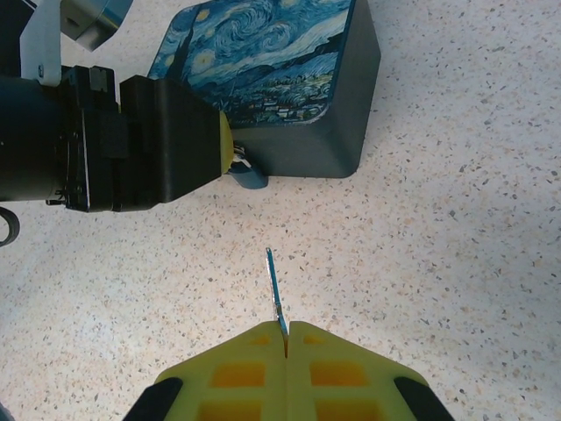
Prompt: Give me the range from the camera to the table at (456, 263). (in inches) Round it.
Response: 8 inches.

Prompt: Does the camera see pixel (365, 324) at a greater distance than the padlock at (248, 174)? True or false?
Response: False.

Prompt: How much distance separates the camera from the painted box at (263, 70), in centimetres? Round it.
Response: Looks like 22 centimetres.

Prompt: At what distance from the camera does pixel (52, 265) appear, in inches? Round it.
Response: Its depth is about 15 inches.

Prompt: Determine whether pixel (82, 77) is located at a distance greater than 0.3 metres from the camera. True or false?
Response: False.

